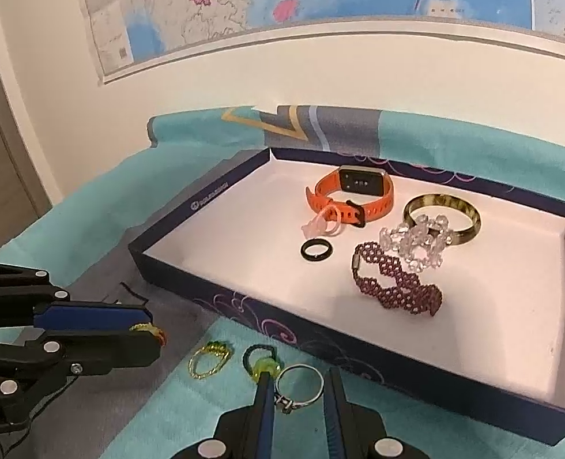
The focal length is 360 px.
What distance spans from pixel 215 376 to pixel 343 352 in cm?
7.3

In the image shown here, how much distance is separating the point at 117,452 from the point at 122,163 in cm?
49.8

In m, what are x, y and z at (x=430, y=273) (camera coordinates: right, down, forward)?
(0.096, 0.026, 0.213)

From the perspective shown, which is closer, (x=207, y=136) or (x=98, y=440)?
(x=98, y=440)

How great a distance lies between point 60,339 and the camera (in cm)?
12.0

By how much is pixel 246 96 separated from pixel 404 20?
0.822 feet

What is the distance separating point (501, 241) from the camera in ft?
0.74

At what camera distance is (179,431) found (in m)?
0.15

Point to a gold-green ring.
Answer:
[208,361]

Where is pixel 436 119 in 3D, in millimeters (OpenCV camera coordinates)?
(161, -123, 342)

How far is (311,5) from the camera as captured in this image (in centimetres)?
35.8

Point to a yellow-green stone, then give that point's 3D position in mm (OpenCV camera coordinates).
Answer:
(262, 361), at (-11, 68, 174)

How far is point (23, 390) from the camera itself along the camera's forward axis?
9.1cm

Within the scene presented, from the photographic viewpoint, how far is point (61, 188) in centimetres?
121.3

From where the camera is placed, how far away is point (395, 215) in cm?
27.2

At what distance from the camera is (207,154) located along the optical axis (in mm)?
487

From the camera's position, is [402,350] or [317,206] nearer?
[402,350]

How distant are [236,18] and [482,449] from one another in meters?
0.52

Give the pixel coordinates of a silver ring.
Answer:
(299, 388)

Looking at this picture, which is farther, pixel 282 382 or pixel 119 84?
pixel 119 84
